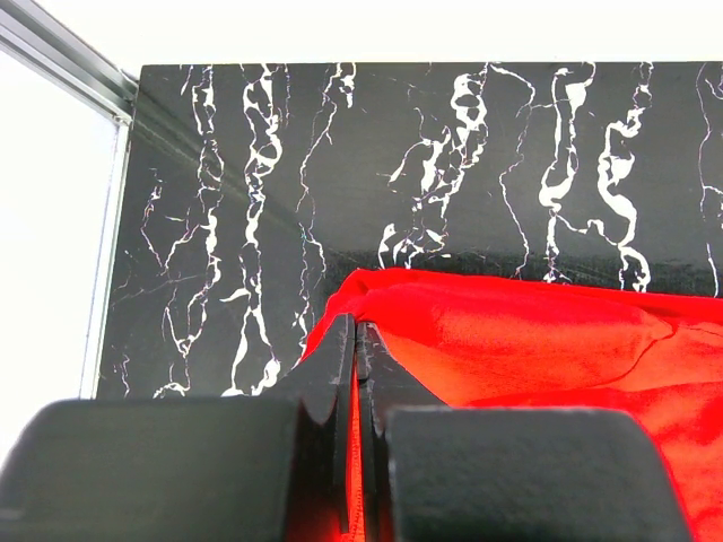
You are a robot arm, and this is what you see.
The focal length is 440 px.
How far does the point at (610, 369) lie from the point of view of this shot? 10.6 inches from the camera.
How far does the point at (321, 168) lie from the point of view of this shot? I'd estimate 13.2 inches.
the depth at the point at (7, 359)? The camera is 12.2 inches from the point at (7, 359).
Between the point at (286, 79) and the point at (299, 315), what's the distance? Roughly 7.4 inches in a straight line.
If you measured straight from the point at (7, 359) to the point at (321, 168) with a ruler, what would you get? My estimate is 10.4 inches.
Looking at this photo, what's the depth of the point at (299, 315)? It's roughly 12.8 inches from the lens.
